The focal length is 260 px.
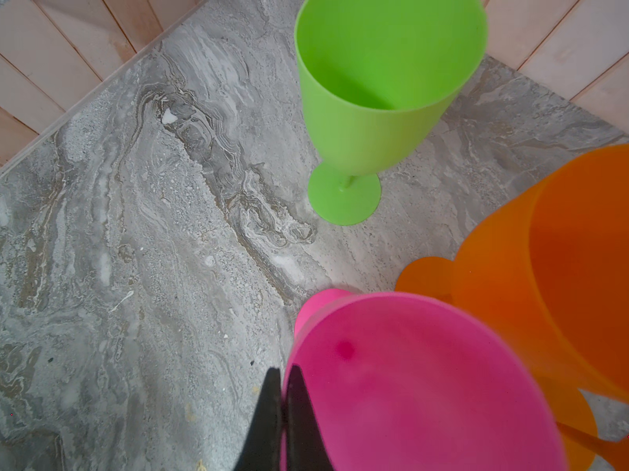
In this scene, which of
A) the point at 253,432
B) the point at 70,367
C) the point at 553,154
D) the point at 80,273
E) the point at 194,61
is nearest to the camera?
the point at 253,432

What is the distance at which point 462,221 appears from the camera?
277 mm

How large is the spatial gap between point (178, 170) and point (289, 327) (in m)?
0.20

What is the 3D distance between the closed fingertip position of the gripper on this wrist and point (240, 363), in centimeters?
16.4

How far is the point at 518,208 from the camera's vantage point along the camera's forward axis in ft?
0.36

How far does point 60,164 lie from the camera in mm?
281

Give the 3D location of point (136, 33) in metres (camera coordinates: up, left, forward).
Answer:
(0.290, 0.271, 0.366)

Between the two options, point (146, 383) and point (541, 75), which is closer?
point (146, 383)

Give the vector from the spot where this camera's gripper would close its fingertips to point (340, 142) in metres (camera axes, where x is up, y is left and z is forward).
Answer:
(0.095, -0.026, 0.047)

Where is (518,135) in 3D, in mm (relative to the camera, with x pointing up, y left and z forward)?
(98, -209, 302)

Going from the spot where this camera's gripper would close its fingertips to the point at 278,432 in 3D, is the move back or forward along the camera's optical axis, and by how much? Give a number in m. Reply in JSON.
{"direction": "back", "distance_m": 0.028}

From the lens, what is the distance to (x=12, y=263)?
249 mm

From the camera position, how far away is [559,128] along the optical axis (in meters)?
0.31

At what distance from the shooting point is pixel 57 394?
0.22 meters

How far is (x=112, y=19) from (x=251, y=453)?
1.659ft

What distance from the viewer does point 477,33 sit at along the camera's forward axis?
122 millimetres

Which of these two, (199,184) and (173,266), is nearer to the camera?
(173,266)

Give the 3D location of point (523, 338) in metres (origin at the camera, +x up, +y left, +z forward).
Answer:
(-0.035, -0.075, 0.107)

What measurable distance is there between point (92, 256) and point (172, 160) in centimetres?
12.9

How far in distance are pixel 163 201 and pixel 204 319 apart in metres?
0.13

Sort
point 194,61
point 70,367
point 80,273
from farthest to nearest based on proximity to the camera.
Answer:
point 194,61
point 80,273
point 70,367

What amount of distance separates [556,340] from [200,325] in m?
0.24

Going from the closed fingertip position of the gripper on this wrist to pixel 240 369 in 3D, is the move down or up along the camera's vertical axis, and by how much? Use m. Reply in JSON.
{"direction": "down", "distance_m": 0.065}

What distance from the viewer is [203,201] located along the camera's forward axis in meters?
0.27

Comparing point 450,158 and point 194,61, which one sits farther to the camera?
point 194,61

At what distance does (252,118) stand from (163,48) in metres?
0.17

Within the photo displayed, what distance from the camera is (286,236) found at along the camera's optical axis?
0.877ft
